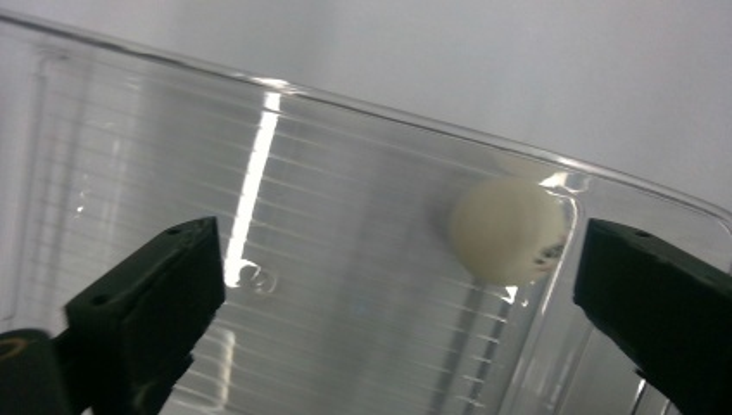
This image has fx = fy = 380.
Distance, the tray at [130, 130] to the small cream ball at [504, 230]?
Approx. 171mm

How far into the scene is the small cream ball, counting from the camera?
Approx. 149mm

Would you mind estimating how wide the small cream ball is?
Approx. 49mm

